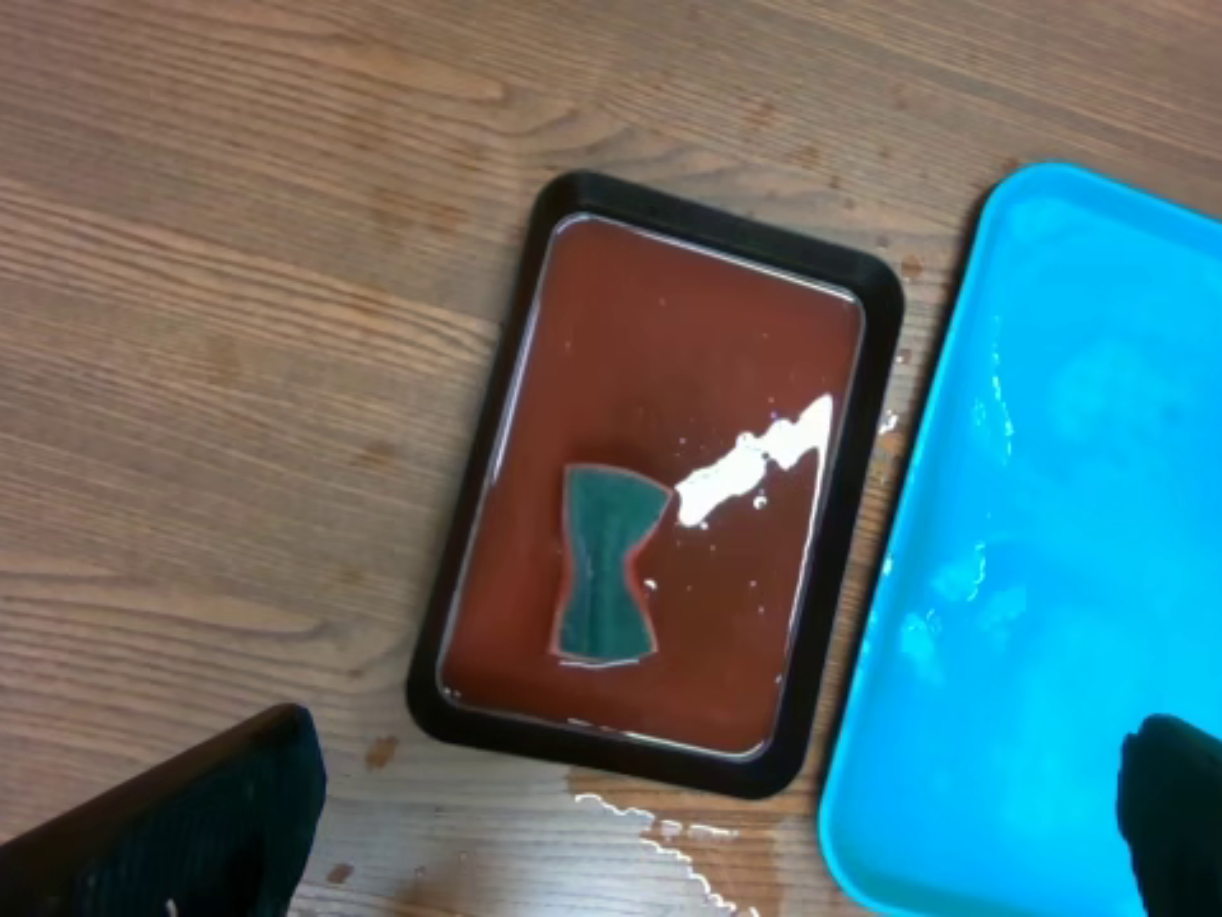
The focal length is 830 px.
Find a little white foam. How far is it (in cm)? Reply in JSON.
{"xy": [747, 464], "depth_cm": 42.9}
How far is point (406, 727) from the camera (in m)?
0.40
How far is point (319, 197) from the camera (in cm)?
40.7
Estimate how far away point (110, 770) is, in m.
0.38
